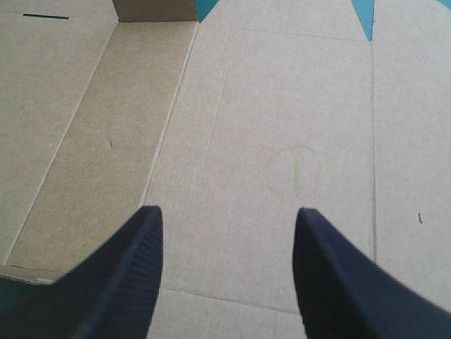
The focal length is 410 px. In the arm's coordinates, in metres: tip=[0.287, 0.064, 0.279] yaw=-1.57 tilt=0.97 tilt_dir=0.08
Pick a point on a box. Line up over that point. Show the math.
Box: pixel (290, 114)
Going straight down, the gripper lands at: (254, 337)
Offset right in the image ≈ 0.040 m
Offset up in the image ≈ 0.188 m
Image right, in the arm's axes = (cos(yaw), sin(yaw)) = (cos(-1.57), sin(-1.57)) = (0.001, -1.000)
Image up, in the arm's axes = (-sin(yaw), cos(yaw)) = (1.000, 0.001)
Move = offset right × image right + offset up × image up = 0.040 × (0.001, -1.000) + 0.188 × (1.000, 0.001) = (0.188, -0.040) m
Goal = tip + move = (0.287, 0.064) + (0.188, -0.040) = (0.475, 0.024) m
Distance to move = √(0.188² + (-0.040)²) = 0.192 m
Lined up before moving (within 0.02 m)? 0.192 ≥ 0.02, so no
